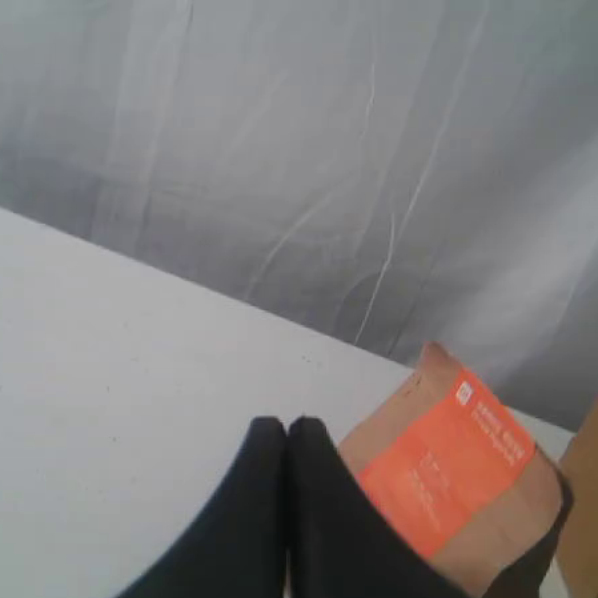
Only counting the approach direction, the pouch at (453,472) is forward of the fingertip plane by 0.17 m.
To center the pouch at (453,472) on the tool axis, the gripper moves 0.08 m to the right and 0.13 m down.
